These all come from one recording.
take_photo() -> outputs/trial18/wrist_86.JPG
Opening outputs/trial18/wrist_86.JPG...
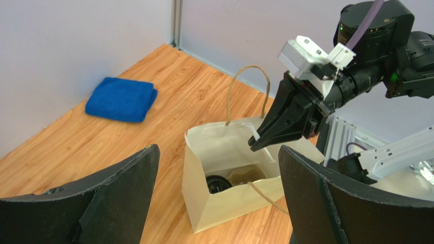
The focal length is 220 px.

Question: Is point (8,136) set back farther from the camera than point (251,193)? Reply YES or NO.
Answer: YES

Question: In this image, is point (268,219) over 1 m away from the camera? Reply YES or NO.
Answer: NO

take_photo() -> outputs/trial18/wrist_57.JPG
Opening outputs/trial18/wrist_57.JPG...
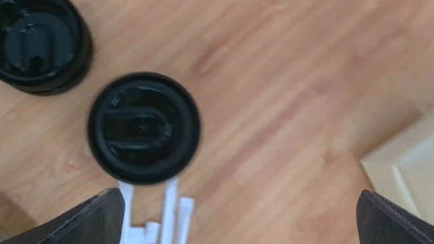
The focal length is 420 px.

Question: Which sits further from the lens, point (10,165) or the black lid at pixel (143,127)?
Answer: Point (10,165)

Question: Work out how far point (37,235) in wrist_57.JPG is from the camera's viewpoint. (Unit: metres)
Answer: Approx. 0.100 m

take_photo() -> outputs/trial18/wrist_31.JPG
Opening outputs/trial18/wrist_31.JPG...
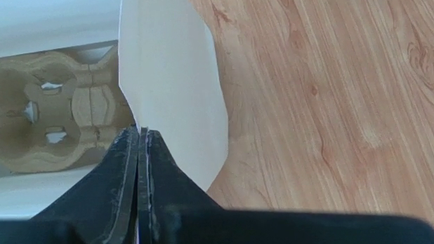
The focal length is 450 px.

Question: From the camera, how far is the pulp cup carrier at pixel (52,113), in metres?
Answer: Approx. 0.400 m

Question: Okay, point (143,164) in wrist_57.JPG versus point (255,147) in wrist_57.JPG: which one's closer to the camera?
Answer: Point (143,164) in wrist_57.JPG

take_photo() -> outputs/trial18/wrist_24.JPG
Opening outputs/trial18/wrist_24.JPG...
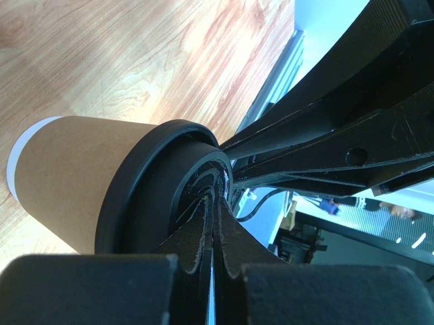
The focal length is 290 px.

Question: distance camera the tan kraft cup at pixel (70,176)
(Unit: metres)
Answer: Approx. 0.124 m

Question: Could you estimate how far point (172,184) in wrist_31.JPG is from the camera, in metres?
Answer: Approx. 0.097 m

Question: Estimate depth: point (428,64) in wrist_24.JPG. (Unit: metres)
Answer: Approx. 0.111 m

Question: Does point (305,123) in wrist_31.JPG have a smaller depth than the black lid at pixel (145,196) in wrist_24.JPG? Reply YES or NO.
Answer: NO

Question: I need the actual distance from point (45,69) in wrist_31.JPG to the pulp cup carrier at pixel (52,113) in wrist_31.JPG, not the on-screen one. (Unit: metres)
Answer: Approx. 0.041 m

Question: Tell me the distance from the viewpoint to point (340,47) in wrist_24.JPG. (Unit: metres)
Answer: Approx. 0.128 m

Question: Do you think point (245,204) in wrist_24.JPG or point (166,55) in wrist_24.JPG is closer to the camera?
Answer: Point (166,55) in wrist_24.JPG

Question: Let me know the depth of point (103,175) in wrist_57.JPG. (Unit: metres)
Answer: Approx. 0.416 m

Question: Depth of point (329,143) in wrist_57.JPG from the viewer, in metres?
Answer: Approx. 0.437 m

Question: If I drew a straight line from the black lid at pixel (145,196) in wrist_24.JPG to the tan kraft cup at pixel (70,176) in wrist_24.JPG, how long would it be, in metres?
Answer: Approx. 0.038 m

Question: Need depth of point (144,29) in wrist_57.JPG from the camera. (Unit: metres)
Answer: Approx. 0.435 m

